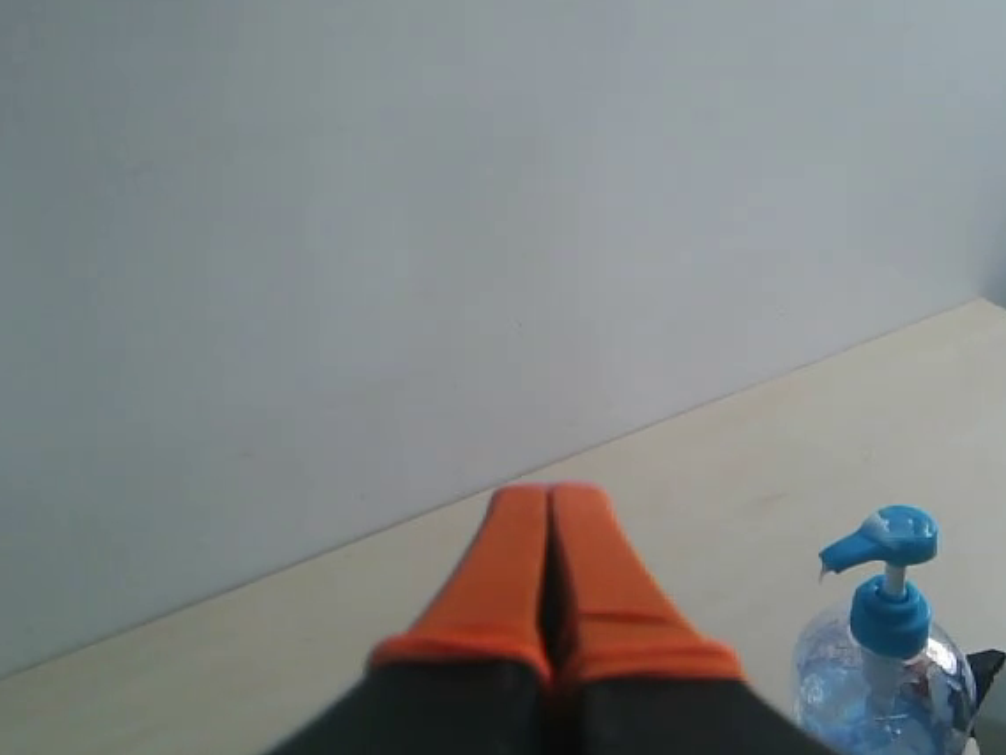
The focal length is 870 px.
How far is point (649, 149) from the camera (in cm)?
72.1
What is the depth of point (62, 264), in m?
0.537
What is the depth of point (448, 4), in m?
0.580
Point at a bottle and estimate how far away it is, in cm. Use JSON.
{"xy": [884, 663], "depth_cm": 42.6}
